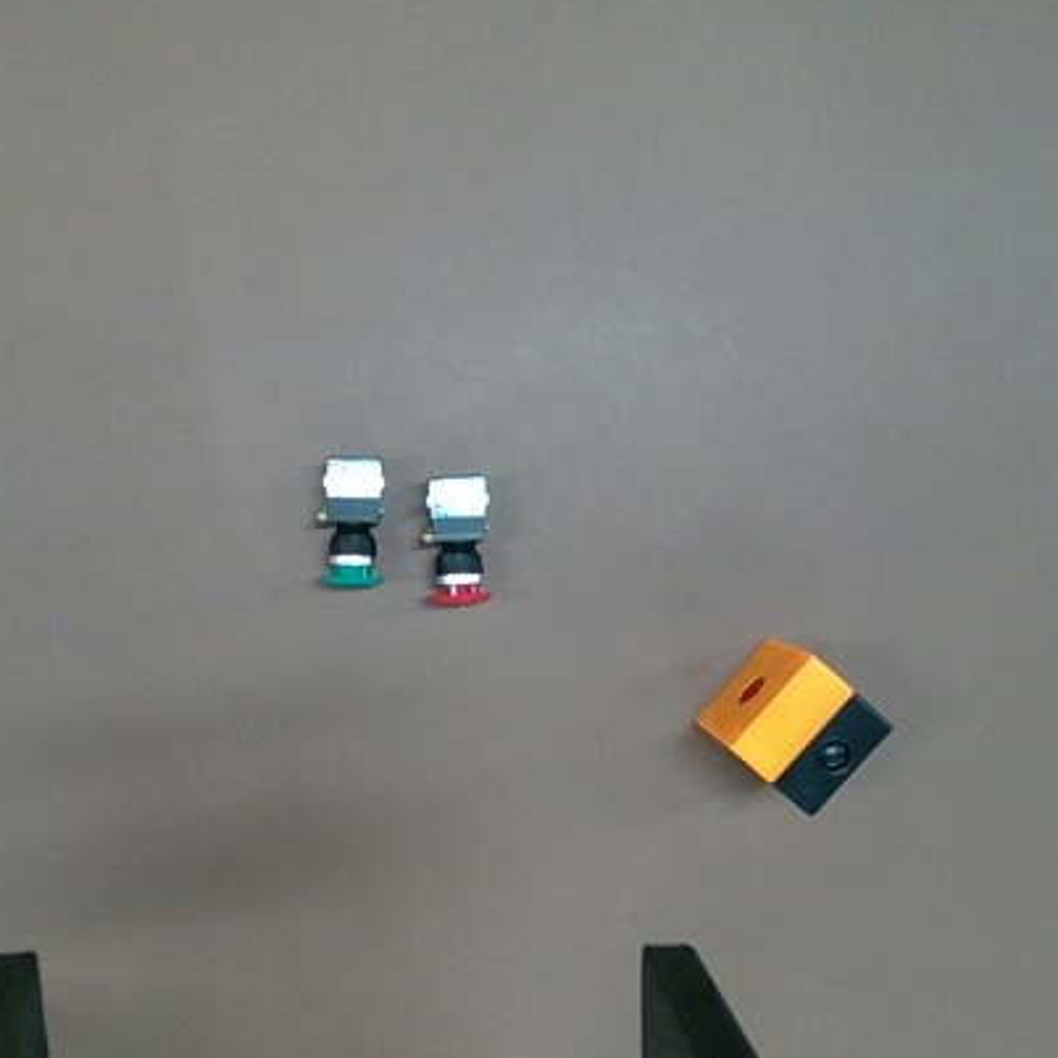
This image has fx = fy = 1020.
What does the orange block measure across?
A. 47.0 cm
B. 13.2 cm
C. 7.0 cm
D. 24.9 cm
C

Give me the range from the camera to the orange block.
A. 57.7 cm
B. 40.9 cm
A

